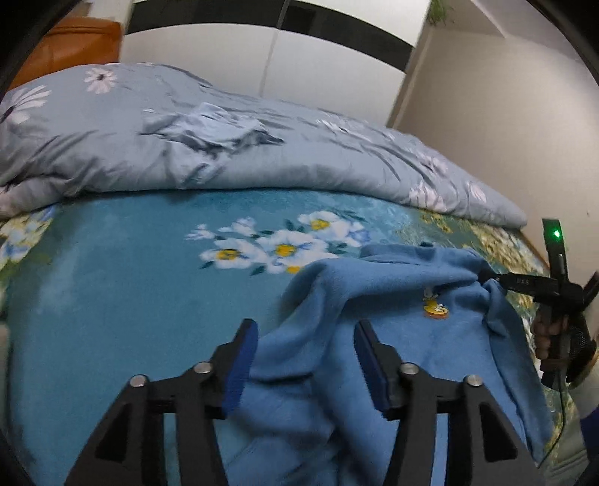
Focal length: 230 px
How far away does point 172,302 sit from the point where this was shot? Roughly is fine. 184mm.
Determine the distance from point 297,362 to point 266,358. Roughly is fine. 20mm.
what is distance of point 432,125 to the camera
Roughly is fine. 2183mm.
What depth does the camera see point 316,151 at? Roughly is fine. 398mm.
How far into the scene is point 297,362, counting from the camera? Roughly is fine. 142mm.
